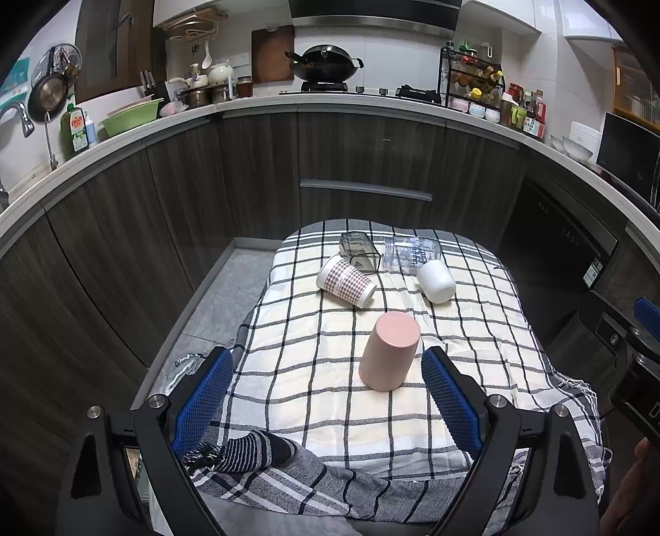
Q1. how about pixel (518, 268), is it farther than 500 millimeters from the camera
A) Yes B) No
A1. A

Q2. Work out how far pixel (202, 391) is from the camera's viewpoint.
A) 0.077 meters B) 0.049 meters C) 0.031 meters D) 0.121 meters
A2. A

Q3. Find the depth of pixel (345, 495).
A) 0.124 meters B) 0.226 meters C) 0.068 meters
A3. B

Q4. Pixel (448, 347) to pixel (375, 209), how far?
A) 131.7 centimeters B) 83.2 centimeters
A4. B

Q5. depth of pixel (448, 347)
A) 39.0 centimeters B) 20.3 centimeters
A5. A

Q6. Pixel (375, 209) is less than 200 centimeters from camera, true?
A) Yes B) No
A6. A

